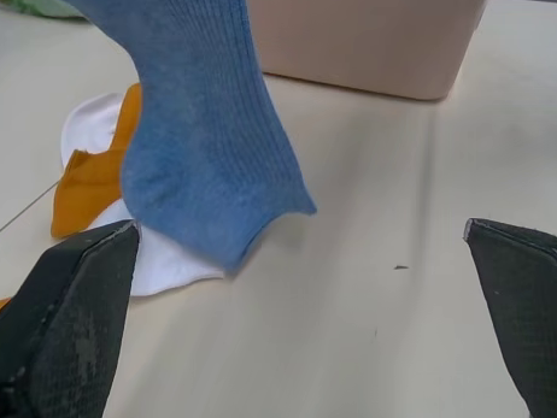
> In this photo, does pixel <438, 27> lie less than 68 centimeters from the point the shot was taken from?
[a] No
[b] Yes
b
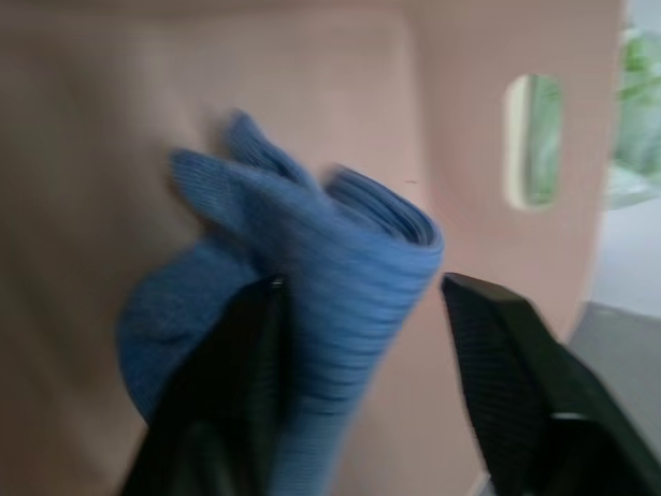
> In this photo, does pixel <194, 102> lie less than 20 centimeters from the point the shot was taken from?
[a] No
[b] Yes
b
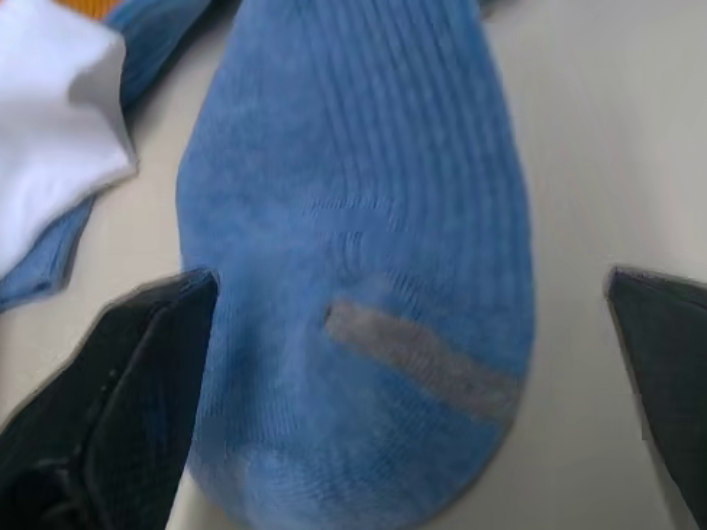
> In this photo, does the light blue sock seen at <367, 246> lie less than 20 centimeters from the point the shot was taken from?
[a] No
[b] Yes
b
